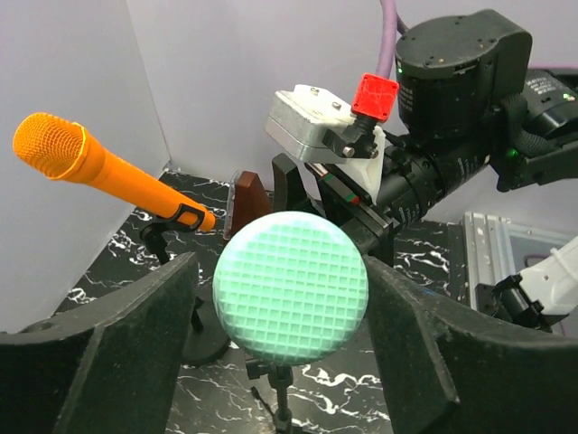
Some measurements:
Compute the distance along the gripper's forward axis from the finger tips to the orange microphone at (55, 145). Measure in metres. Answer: 0.129
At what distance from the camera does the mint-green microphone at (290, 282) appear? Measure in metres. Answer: 0.121
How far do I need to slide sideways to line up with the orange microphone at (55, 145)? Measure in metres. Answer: left 0.169
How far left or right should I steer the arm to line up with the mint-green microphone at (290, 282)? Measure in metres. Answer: right 0.005
